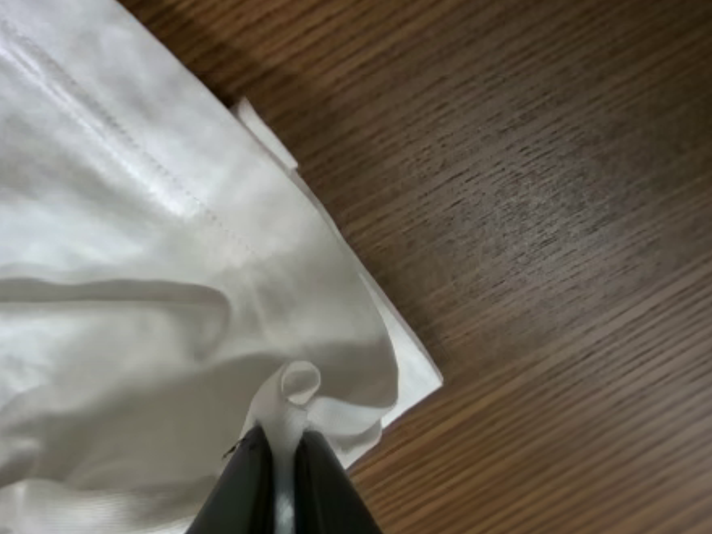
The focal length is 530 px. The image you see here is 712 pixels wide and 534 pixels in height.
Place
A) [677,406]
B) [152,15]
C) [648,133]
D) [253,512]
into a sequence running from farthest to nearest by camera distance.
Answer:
[677,406], [648,133], [152,15], [253,512]

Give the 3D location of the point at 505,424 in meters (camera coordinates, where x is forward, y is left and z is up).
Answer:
(0.204, -0.055, -0.059)

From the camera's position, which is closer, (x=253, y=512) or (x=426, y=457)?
(x=253, y=512)

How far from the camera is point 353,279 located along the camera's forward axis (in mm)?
159

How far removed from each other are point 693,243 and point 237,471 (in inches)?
7.19

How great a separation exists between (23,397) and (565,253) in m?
0.17

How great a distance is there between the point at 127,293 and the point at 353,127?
0.08 meters

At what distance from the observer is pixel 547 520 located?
0.767ft

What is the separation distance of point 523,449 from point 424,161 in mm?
125

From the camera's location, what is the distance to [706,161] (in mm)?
182

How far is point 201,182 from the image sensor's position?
0.435 ft

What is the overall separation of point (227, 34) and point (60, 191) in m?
0.06

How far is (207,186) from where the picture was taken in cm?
13.3

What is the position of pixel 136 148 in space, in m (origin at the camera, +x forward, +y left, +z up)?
(0.125, 0.055, 0.030)

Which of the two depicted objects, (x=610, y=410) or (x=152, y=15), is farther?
(x=610, y=410)

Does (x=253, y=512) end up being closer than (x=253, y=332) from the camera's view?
Yes

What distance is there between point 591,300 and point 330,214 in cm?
10.0

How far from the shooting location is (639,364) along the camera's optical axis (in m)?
0.21

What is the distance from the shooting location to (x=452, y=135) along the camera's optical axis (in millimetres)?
153

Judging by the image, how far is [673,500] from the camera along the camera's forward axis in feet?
0.83

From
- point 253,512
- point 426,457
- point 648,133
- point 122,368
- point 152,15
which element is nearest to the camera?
point 253,512

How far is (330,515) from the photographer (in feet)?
0.21

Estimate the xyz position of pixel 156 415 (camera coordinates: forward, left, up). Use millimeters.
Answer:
(157, 62, -46)
